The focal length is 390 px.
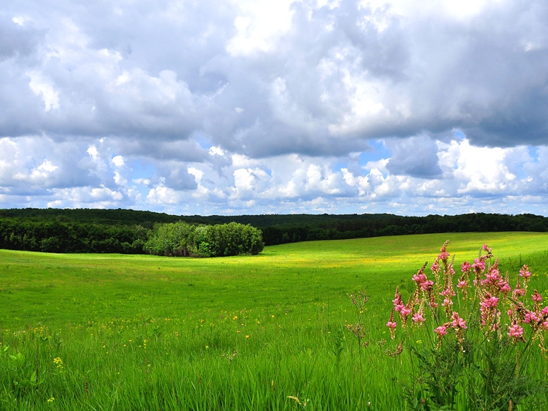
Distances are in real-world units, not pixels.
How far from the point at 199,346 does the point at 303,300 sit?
887 inches

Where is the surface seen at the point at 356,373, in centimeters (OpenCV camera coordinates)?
(78, 158, 369)

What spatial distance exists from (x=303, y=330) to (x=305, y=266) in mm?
60733

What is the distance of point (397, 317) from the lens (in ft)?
30.6

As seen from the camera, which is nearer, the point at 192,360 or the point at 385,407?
the point at 385,407

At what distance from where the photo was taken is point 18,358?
417 centimetres

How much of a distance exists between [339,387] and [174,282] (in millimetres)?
44967

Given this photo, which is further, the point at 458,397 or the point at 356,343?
the point at 356,343

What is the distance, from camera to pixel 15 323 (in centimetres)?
2379

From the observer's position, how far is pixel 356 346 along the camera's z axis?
5.89 m

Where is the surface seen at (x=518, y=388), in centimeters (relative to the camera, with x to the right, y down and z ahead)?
(154, 115, 248)

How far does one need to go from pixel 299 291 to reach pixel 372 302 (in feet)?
63.8

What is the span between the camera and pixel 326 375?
3.65 meters

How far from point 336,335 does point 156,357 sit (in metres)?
2.66

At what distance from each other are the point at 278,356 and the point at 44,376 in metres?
2.81

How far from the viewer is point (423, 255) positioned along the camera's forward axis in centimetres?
7891

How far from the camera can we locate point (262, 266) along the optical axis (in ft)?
229

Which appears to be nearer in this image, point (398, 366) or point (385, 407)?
point (385, 407)

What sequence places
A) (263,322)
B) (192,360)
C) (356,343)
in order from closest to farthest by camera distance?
1. (192,360)
2. (356,343)
3. (263,322)

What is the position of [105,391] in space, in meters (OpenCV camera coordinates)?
(-1.63, 1.80, 3.76)

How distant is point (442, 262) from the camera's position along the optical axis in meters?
3.58

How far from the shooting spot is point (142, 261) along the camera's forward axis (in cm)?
7967

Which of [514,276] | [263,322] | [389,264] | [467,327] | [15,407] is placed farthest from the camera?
[389,264]
